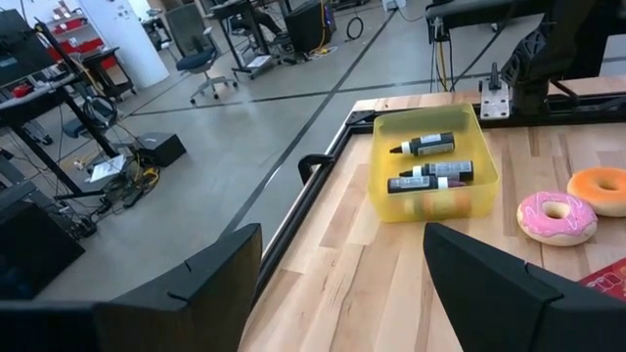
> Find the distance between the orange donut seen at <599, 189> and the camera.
0.414 m
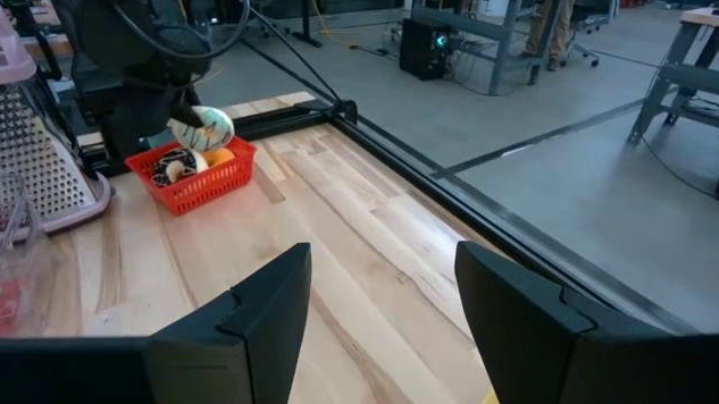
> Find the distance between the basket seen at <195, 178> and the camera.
0.497 m
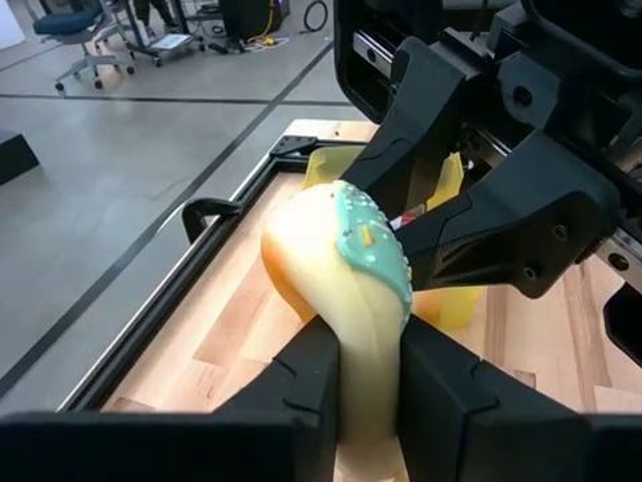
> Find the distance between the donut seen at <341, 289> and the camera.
0.081 m
